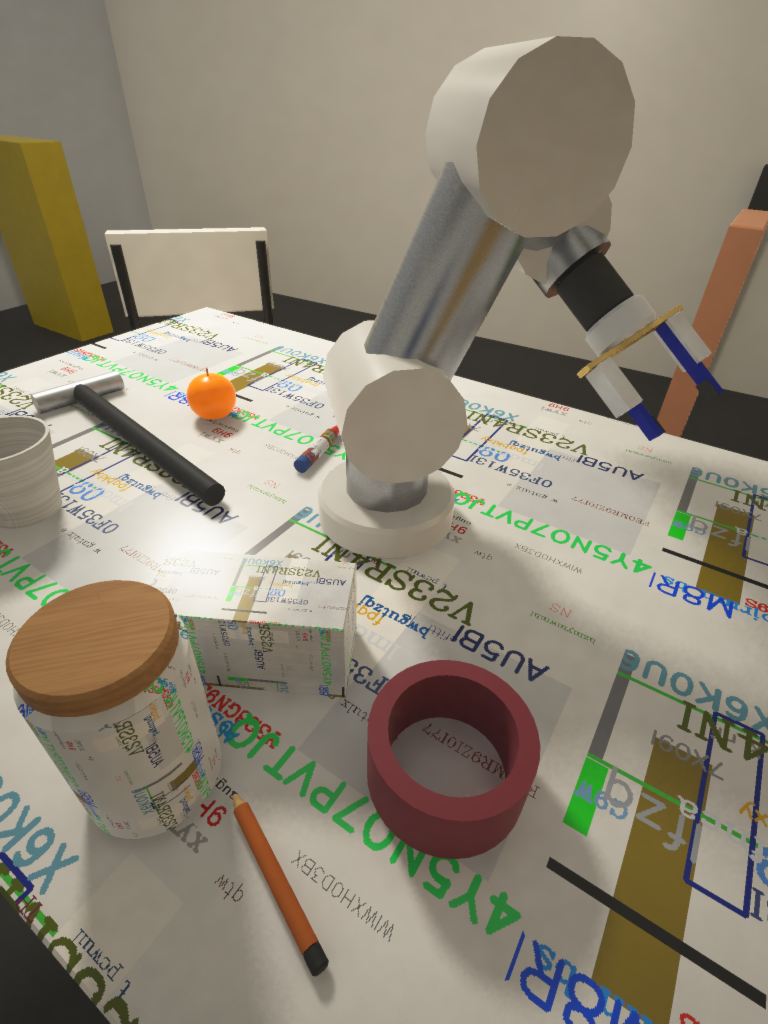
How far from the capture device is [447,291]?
15.39 inches

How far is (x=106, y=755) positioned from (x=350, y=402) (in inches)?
10.69

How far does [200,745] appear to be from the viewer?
300mm

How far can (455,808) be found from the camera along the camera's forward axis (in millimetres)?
281

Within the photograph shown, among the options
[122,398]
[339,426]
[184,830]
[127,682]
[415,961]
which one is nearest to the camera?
[127,682]

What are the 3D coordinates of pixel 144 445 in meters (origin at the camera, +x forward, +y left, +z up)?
(0.609, 0.269, 0.075)

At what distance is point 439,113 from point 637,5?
9.090 feet

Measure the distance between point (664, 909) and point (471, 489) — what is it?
1.280 feet

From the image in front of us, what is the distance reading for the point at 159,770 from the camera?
0.905ft

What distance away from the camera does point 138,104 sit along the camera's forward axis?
12.007ft

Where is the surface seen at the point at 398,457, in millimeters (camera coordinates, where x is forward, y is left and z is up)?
(446, -12, 45)

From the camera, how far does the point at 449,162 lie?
37.5cm

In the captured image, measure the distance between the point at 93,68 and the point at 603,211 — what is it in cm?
439.0

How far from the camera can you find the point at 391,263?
3350 millimetres

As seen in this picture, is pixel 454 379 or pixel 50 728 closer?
pixel 50 728

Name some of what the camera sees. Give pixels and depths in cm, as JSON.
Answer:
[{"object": "marker", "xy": [316, 449], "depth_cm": 62.3}]

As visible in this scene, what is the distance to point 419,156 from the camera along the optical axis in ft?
9.68

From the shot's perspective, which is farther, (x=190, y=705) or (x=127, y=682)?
(x=190, y=705)
